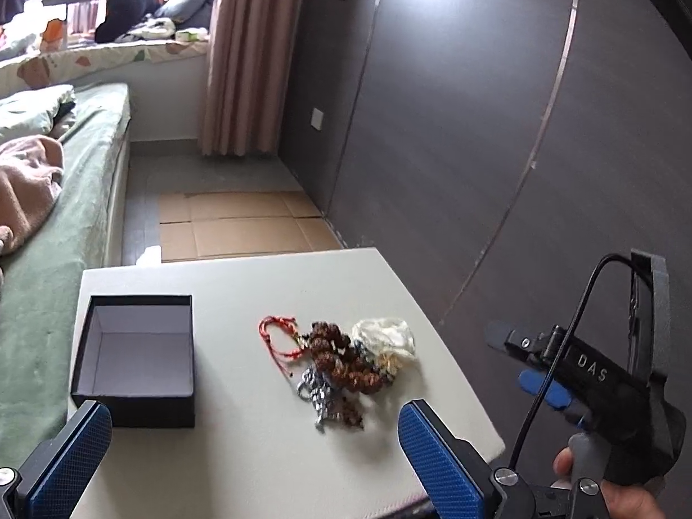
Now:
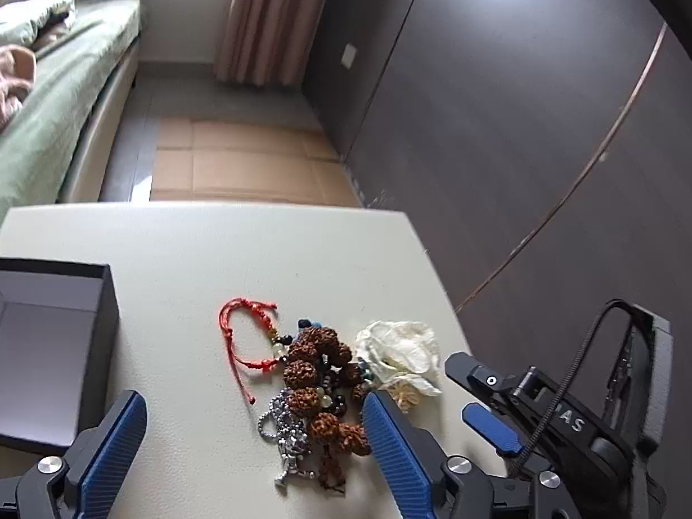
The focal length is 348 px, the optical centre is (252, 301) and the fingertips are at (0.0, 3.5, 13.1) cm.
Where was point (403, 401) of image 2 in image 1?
[391, 368]
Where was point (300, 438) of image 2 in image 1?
[326, 395]
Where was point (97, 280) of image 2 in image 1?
[185, 307]
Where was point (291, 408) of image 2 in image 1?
[317, 377]
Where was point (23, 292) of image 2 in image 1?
[121, 322]
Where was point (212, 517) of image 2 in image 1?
[277, 453]
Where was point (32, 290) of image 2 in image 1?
[130, 320]
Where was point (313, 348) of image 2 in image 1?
[324, 332]
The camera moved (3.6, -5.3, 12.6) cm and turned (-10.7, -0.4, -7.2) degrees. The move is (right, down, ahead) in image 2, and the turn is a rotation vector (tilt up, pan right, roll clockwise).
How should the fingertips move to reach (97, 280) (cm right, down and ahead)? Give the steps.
Same point in image 1: (185, 307)
Lens distortion: too large to triangulate
Estimated depth ~ 20.7 cm
Right of the camera ~ -10.0 cm
Down from the camera ~ -1.4 cm
From the fingertips = (right, down, depth) - fingertips = (-10.0, -1.4, 20.7) - (0.0, 3.5, 13.1) = (-10.0, -4.9, 7.6) cm
Between the fingers? no
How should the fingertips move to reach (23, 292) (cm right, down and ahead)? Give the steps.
Same point in image 1: (121, 322)
Lens distortion: too large to triangulate
Estimated depth ~ 21.5 cm
Right of the camera ~ -16.8 cm
Down from the camera ~ -0.7 cm
From the fingertips = (right, down, depth) - fingertips = (-16.8, -0.7, 21.5) - (0.0, 3.5, 13.1) = (-16.8, -4.2, 8.4) cm
Between the fingers? no
